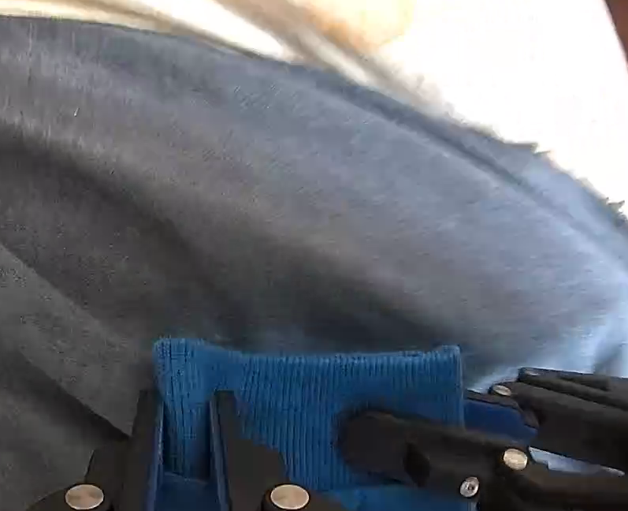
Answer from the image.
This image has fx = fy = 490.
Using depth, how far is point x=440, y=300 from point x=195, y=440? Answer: Approximately 89 millimeters.
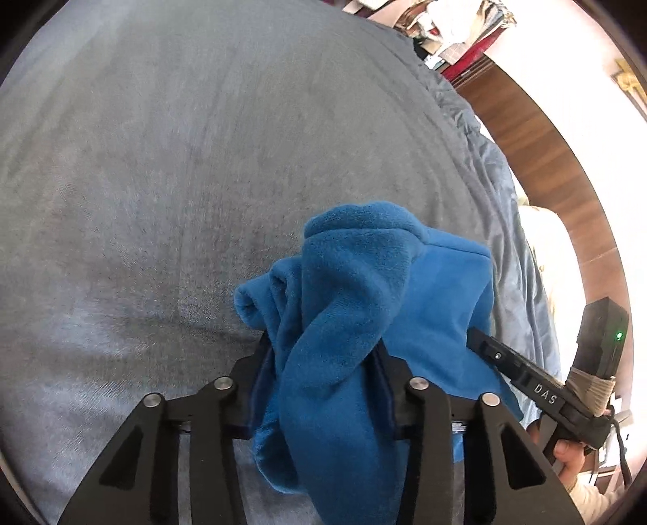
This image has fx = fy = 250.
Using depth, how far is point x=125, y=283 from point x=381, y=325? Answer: Approximately 121 millimeters.
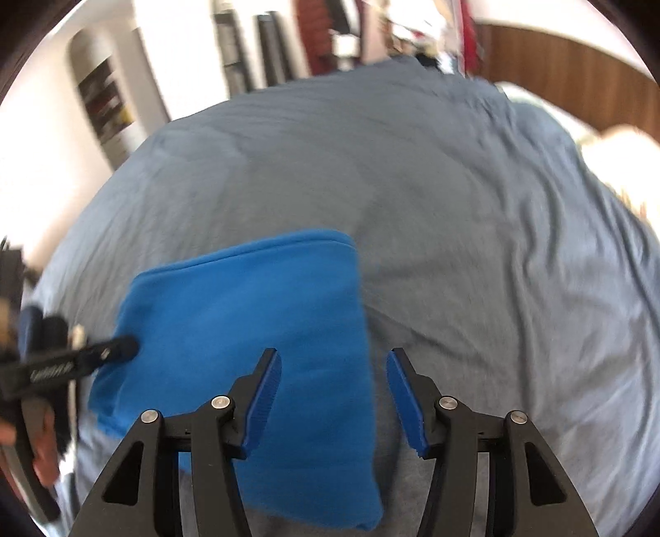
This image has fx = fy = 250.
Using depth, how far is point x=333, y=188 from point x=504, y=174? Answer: Approximately 267 millimeters.
